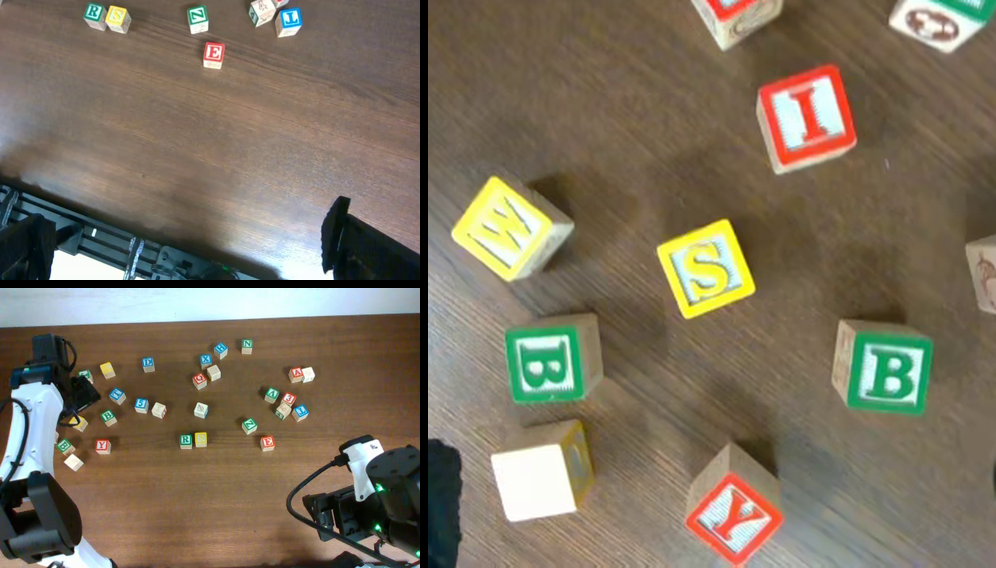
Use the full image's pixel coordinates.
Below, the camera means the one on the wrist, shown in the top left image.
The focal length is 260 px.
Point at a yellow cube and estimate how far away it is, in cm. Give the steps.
Pixel: (118, 18)
Edge pixels: (106, 16), (129, 22)
Span in pixels = √((129 − 106)² + (22 − 16)²) = 24 px
True span ≈ 4.1 cm
Distance = focal length × true span ÷ span in pixels = 260 × 4.1 ÷ 24 = 44.4 cm
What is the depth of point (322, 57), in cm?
42.4
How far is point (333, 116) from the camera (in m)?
0.412
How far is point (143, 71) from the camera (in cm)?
45.4
